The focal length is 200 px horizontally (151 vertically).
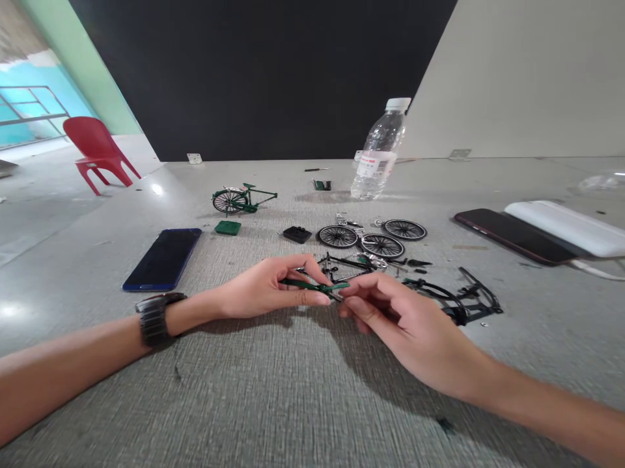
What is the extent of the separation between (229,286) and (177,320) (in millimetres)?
63

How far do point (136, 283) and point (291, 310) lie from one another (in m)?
0.22

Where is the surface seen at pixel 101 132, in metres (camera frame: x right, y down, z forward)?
(-1.895, -1.224, 1.441)

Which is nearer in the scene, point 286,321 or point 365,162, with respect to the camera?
point 286,321

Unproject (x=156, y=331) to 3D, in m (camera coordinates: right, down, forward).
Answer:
(-0.143, 0.120, 0.164)

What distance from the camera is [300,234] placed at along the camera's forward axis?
0.34 meters

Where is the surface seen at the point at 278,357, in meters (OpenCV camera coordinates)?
(-0.036, 0.164, 0.204)

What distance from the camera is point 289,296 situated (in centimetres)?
20.3

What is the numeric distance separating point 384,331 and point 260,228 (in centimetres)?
26.4

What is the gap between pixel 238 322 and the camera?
22.4 cm

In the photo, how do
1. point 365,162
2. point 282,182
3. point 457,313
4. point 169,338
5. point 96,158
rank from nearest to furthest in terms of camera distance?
point 169,338
point 457,313
point 365,162
point 282,182
point 96,158

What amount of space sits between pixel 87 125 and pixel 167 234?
2.37 meters

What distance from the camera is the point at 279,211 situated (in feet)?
1.38

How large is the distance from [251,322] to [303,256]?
120 millimetres

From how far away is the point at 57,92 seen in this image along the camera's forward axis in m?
2.45

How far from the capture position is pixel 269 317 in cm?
23.5

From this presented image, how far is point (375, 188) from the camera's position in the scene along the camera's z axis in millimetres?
471

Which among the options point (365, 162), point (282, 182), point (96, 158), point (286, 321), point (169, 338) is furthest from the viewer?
point (96, 158)

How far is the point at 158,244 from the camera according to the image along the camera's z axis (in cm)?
29.5

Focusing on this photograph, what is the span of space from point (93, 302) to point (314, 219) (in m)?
0.38

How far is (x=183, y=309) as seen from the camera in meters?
0.18

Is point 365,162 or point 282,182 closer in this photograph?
point 365,162

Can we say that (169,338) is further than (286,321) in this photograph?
No
